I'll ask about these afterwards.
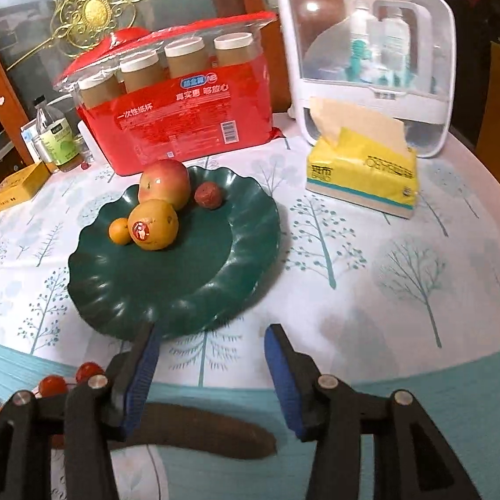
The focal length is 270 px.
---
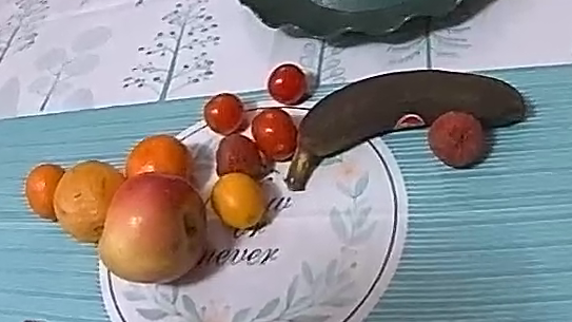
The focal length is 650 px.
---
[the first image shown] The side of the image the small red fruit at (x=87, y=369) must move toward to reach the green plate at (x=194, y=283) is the right.
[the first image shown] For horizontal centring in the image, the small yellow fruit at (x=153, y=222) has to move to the right.
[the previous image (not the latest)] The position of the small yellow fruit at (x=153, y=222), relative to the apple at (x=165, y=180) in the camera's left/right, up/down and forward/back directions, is 1 centimetre left, 5 centimetres down and 3 centimetres back.
